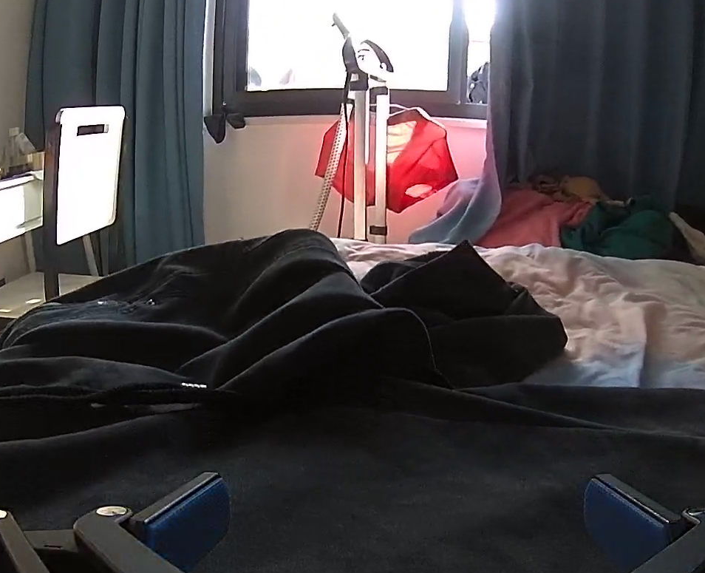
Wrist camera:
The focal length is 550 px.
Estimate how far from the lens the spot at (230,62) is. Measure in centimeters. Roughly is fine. 191 centimeters
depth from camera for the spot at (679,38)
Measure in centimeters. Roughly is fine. 154 centimeters
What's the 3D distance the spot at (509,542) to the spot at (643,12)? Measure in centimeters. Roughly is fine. 191 centimeters
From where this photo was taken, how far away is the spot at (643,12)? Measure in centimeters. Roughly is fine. 154 centimeters
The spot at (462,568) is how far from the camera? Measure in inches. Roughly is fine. 9 inches
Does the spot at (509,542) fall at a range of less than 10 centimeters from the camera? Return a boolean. False
